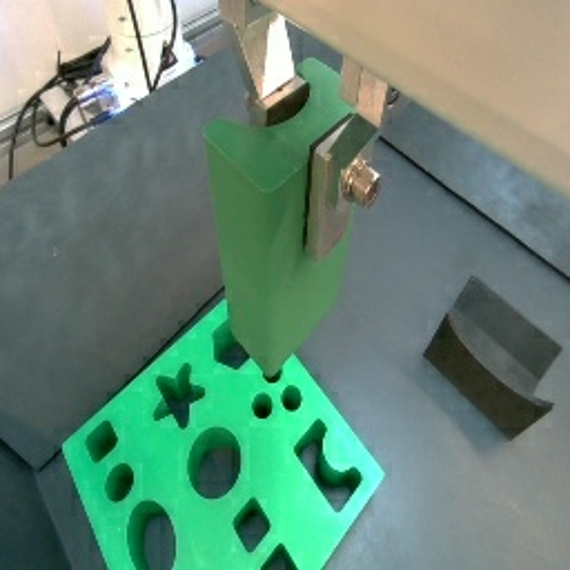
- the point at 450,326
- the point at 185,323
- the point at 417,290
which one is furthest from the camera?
the point at 417,290

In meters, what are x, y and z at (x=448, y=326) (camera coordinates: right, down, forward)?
(0.196, 0.033, 0.400)

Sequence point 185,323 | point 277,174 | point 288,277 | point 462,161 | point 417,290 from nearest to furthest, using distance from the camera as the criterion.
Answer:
point 277,174 → point 288,277 → point 185,323 → point 417,290 → point 462,161

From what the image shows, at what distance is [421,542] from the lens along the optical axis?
357 millimetres

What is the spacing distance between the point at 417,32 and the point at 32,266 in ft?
1.87

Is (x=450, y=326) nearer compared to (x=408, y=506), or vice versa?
(x=408, y=506)

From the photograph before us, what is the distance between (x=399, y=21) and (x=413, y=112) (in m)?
0.69

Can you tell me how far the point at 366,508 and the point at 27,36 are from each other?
888 mm

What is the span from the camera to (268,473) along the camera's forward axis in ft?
1.11

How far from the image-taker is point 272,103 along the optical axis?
12.9cm

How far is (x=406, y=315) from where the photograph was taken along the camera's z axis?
48.2cm

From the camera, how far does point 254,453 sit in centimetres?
34.8

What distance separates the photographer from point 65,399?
1.330ft

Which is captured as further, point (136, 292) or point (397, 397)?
point (136, 292)

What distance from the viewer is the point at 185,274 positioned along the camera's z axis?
0.48 metres

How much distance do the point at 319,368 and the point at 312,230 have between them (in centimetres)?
32.5

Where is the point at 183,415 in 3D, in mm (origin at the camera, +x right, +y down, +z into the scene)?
(-111, 113, 408)

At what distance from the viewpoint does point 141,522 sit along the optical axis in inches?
13.37

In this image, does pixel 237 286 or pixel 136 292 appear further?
pixel 136 292

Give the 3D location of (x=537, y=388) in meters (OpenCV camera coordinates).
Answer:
(0.326, 0.095, 0.433)

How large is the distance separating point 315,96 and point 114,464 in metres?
0.33

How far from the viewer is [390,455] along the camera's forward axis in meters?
0.40

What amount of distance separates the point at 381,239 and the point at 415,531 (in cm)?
30.7
